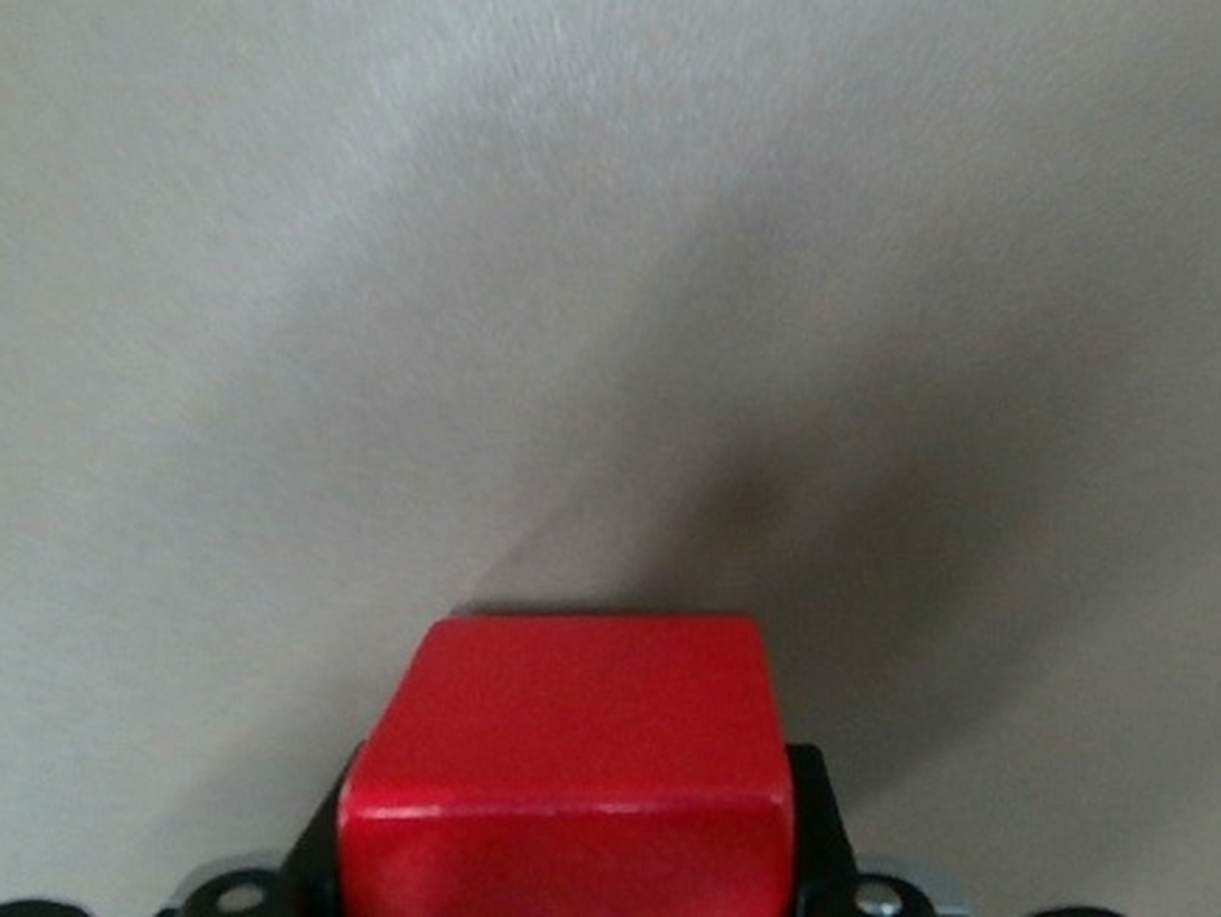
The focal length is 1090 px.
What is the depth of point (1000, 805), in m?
0.168
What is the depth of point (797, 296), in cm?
15.5
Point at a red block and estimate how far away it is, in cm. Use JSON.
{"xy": [569, 825], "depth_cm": 11.5}
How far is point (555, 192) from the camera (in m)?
0.152
